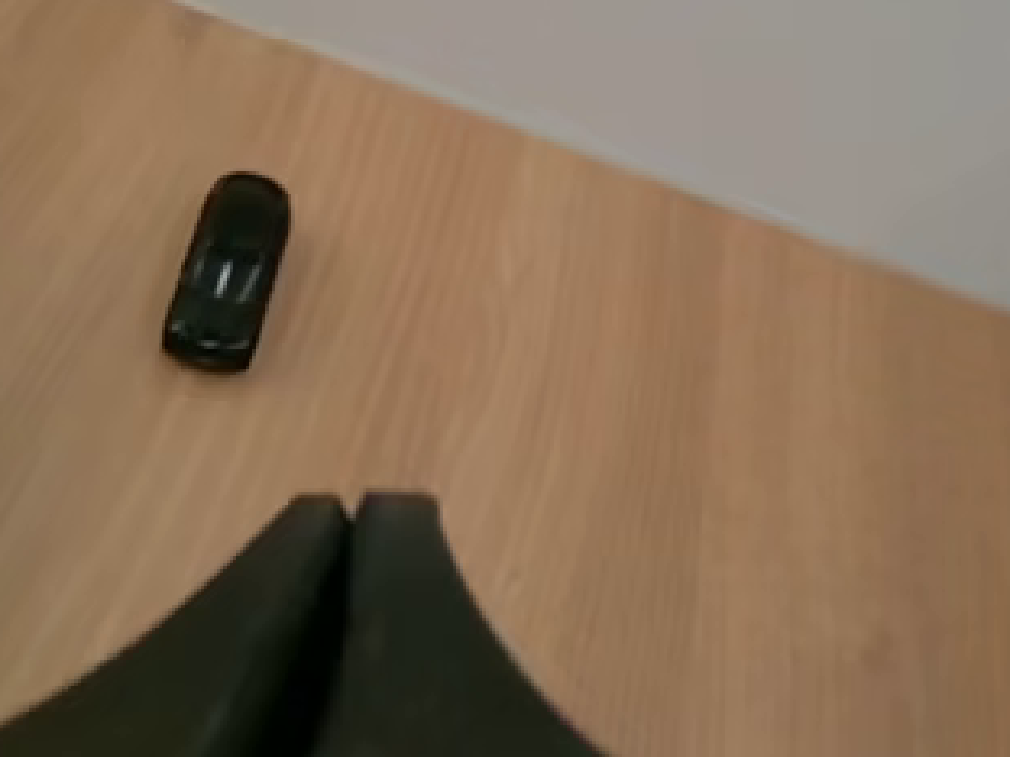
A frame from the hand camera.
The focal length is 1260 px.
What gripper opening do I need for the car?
I'd put it at 2.8 cm.
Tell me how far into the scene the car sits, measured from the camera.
38.5 cm, roughly.
